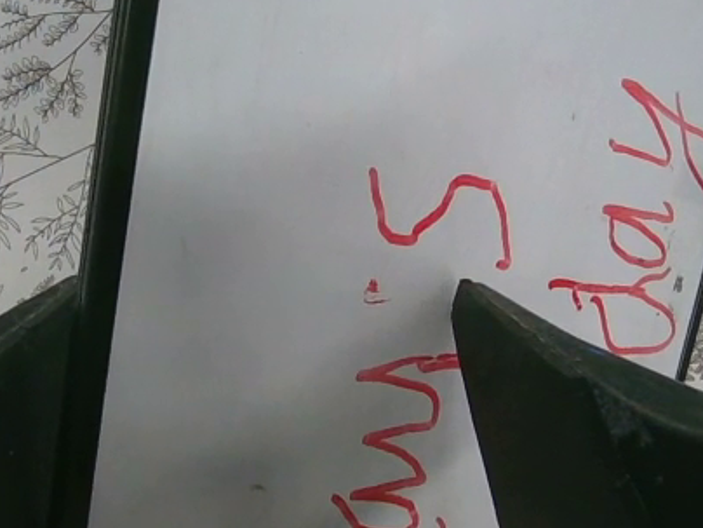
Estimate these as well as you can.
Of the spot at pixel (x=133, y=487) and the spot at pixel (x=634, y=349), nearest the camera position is the spot at pixel (x=133, y=487).
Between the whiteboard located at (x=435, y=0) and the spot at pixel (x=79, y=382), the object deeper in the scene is the whiteboard located at (x=435, y=0).
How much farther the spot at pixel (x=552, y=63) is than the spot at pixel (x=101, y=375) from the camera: 0.051 m.
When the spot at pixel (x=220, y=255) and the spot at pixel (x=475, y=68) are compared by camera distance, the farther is the spot at pixel (x=475, y=68).
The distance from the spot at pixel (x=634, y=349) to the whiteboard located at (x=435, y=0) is 0.132 m.
